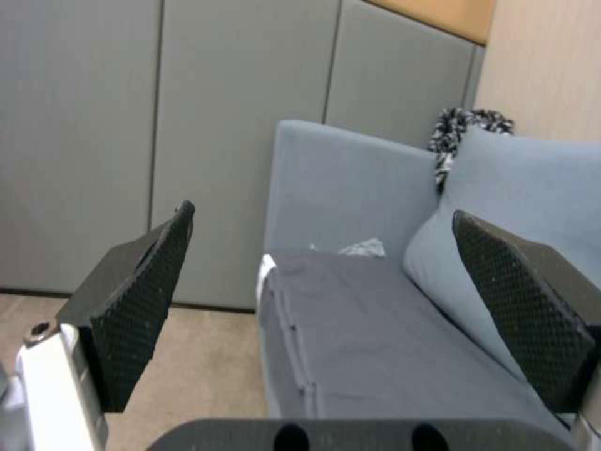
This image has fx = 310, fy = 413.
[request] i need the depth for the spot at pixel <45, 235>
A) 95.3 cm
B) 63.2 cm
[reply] A) 95.3 cm
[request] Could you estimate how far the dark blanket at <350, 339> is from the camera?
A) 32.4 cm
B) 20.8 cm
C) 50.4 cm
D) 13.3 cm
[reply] C) 50.4 cm
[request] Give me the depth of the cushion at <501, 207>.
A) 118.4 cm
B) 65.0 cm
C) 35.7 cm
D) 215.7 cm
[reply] B) 65.0 cm
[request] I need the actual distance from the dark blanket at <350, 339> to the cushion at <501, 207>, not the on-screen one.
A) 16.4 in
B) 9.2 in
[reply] A) 16.4 in
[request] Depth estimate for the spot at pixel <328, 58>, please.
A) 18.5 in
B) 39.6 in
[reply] B) 39.6 in
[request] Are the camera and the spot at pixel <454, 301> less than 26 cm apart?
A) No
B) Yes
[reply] A) No
